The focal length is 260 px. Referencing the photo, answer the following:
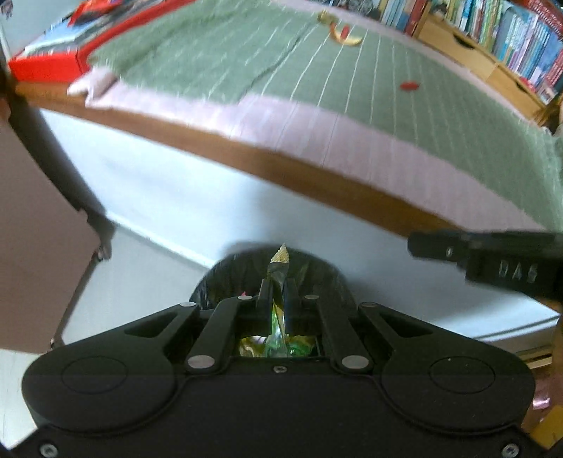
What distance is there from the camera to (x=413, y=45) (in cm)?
45.3

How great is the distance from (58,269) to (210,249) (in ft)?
1.544

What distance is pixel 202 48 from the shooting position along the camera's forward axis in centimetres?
28.4

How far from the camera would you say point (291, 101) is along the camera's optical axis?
255 mm

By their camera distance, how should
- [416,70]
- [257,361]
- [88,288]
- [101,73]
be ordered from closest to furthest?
1. [257,361]
2. [101,73]
3. [416,70]
4. [88,288]

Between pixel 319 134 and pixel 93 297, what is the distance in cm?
85.6

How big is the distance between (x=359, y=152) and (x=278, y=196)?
0.126 m

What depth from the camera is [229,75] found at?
257mm

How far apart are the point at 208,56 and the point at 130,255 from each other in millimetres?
717

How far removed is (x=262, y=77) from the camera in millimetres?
267

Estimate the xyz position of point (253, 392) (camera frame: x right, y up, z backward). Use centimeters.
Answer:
(-0.6, -3.8, -4.9)

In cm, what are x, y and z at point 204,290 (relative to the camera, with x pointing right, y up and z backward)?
(-11.8, -10.6, -39.3)

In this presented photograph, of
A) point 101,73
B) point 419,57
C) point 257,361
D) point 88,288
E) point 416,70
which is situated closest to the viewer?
point 257,361

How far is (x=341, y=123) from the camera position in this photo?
25.2 cm

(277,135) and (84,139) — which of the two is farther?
(84,139)

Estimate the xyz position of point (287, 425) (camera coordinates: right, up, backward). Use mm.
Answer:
(2, -40, -41)

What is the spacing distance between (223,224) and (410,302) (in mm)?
412

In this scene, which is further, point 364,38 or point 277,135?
point 364,38

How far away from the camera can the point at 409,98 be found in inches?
12.01

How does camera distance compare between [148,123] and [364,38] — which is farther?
[364,38]

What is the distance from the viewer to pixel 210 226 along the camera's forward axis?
51.4 centimetres

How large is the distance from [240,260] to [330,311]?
0.373 metres

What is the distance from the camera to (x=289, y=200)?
0.332 metres
